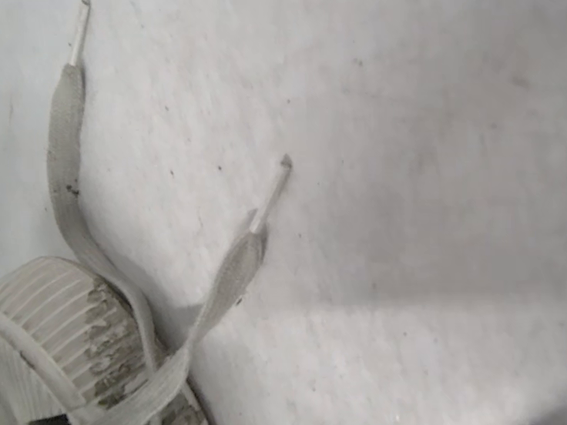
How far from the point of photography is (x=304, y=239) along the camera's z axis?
0.377 ft

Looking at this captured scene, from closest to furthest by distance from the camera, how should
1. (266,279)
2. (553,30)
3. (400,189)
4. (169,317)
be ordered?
(553,30) < (400,189) < (266,279) < (169,317)

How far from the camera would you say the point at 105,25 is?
14.7cm

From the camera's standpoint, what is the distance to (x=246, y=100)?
0.12 metres

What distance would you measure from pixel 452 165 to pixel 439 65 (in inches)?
0.61

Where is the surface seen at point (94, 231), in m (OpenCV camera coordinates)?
(-0.063, 0.007, 0.182)

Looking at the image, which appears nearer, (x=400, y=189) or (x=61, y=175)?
(x=400, y=189)

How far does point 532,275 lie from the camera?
0.269 ft

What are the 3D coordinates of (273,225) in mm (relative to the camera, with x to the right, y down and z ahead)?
(-2, 3, 121)

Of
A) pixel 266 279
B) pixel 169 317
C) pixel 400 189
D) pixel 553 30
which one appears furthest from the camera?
pixel 169 317

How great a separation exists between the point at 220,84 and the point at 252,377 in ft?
0.24

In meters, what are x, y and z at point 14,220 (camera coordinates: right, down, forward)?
(-0.113, 0.004, 0.230)

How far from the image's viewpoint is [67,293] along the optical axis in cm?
15.3

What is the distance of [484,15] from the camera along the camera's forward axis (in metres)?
0.08

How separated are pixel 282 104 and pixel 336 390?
6.3cm

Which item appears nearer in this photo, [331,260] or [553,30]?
[553,30]

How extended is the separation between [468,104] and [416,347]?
4.6 cm

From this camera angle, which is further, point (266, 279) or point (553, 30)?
point (266, 279)

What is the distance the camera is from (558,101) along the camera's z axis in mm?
74

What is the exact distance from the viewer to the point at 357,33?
0.09 metres

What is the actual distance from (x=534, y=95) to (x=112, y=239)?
138 mm

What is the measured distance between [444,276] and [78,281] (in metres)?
0.11

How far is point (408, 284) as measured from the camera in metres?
0.10
